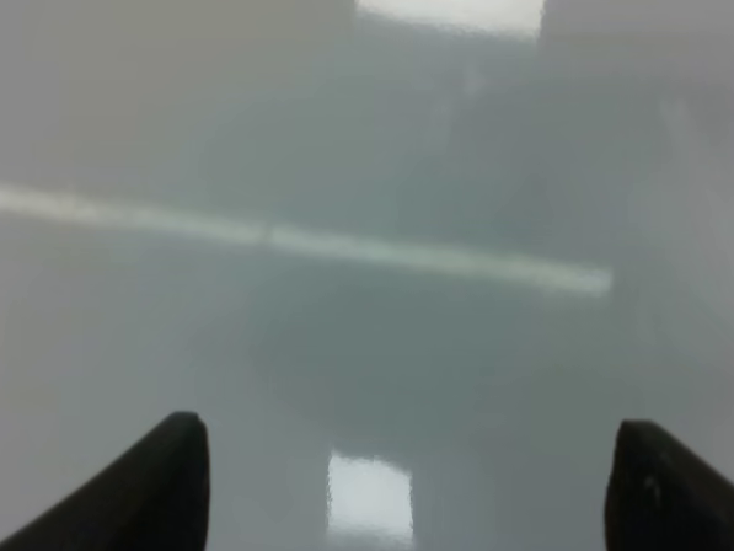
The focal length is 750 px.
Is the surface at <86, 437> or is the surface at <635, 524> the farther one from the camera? It would be the surface at <86, 437>.
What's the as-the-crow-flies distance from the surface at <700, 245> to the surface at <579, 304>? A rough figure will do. 38 millimetres or so.
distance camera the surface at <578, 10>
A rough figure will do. Depth: 215 millimetres.
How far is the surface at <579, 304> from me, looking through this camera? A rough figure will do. Looks like 223 millimetres.
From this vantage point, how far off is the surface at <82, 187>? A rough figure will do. It's about 232 millimetres away.
